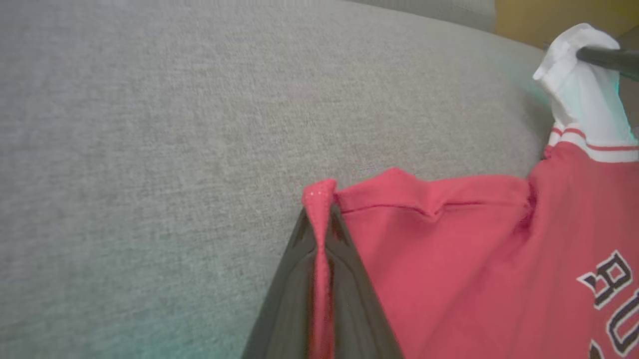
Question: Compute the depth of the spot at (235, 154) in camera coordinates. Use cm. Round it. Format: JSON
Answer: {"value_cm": 11}

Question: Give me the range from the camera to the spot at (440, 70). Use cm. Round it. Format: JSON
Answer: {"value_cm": 20}

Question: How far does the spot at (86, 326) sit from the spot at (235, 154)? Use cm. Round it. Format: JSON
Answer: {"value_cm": 8}

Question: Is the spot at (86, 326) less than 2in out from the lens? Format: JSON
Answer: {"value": false}

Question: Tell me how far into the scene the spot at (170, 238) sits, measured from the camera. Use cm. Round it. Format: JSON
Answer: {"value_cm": 9}

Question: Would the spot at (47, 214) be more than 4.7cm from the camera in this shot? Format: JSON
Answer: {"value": true}

